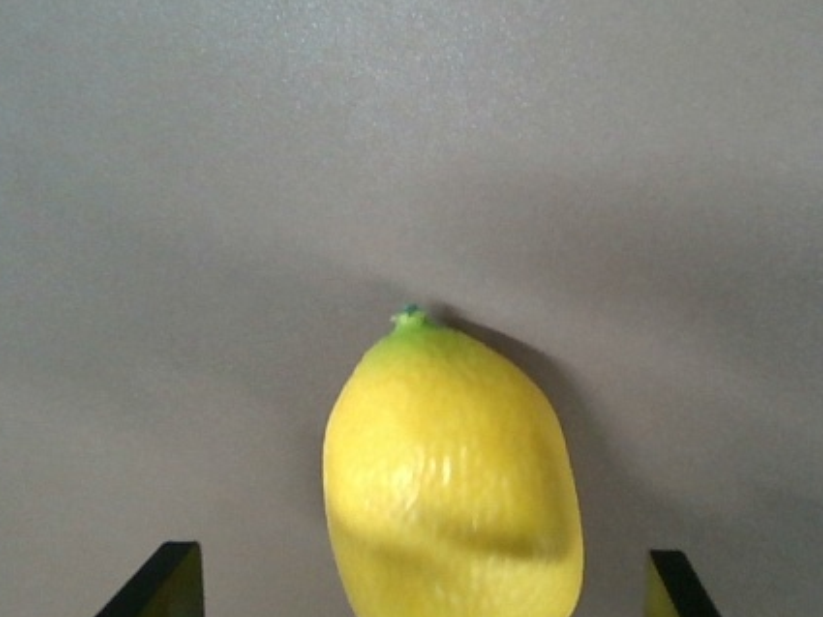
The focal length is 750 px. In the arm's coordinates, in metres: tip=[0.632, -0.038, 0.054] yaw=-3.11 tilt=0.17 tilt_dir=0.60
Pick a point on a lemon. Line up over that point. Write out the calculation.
Lemon: at (454, 496)
Where the gripper would land: (425, 585)
Offset right in the picture ≈ 0.007 m
Offset up in the picture ≈ 0.022 m
Picture right, in the arm's axes = (cos(yaw), sin(yaw)) = (cos(-3.11), sin(-3.11)) = (-1.000, -0.032)
Picture up, in the arm's axes = (-sin(yaw), cos(yaw)) = (0.032, -1.000)
Move = offset right * picture right + offset up * picture up = 0.007 * (-1.000, -0.032) + 0.022 * (0.032, -1.000) = (-0.006, -0.022) m
New position = tip + move = (0.632, -0.038) + (-0.006, -0.022) = (0.626, -0.060) m
Distance to move = sqrt((-0.006)^2 + (-0.022)^2) = 0.023 m
Lined up before moving (within 0.02 m)? 0.023 >= 0.02, so no
